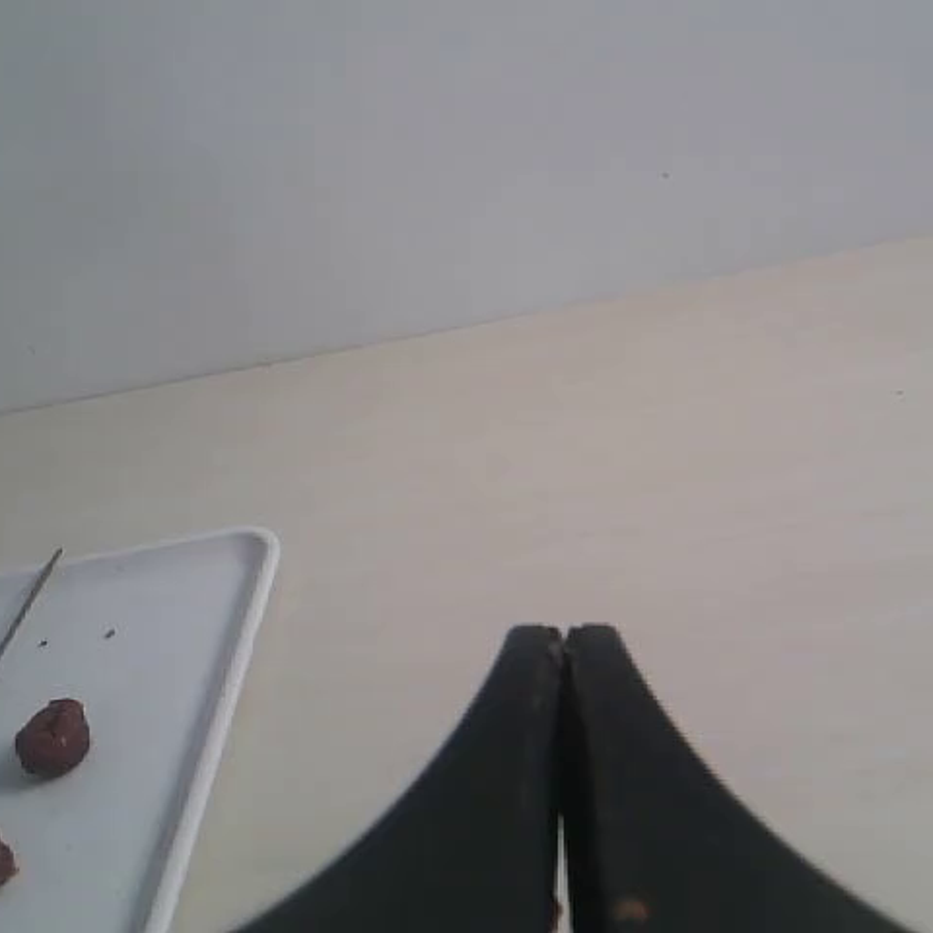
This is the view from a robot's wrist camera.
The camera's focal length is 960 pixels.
Would you say the tray @ column 214, row 691 is less than 60cm from the gripper's fingertips? (yes/no)
yes

